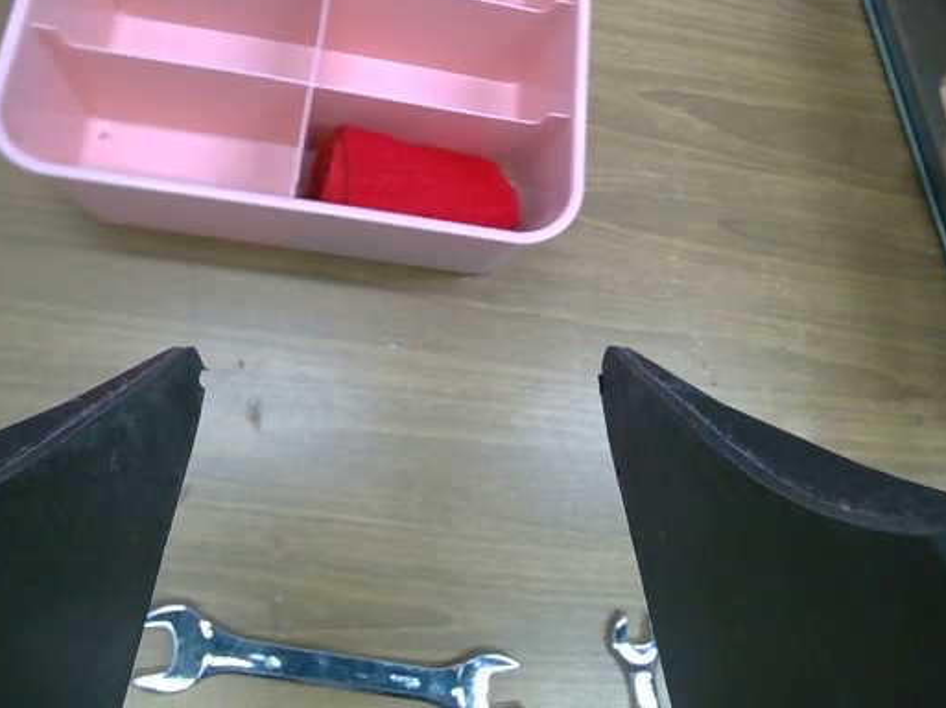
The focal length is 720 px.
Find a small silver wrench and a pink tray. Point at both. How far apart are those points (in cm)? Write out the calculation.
Small silver wrench: pixel (637, 657), depth ≈ 33.7 cm
Pink tray: pixel (174, 80), depth ≈ 31.9 cm
Difference across the image ≈ 34.0 cm
Depth difference = 33.7 - 31.9 = 1.8 cm
Total distance = √(difference across the image² + depth difference²) = √(34.0² + 1.8²) = 34.0 cm
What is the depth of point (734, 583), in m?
0.086
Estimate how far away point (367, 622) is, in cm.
32.2
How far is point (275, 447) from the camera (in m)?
0.335
